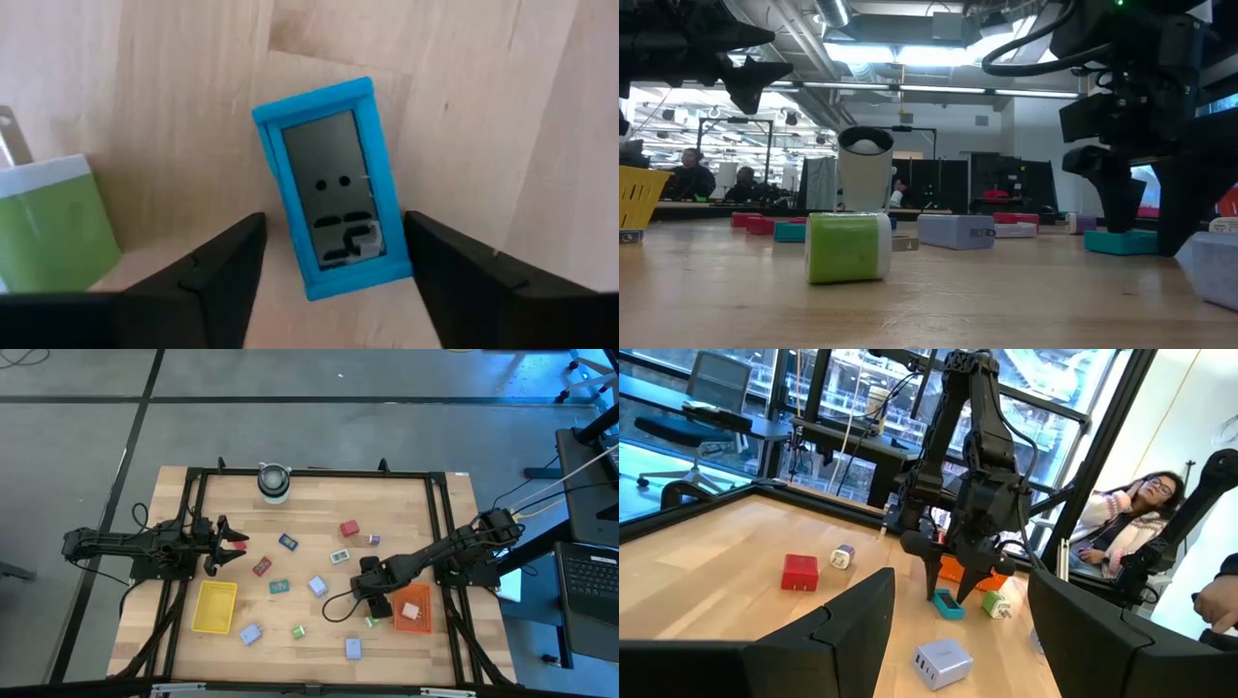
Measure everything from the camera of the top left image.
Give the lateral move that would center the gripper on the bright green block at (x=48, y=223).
Something like 77 millimeters to the left.
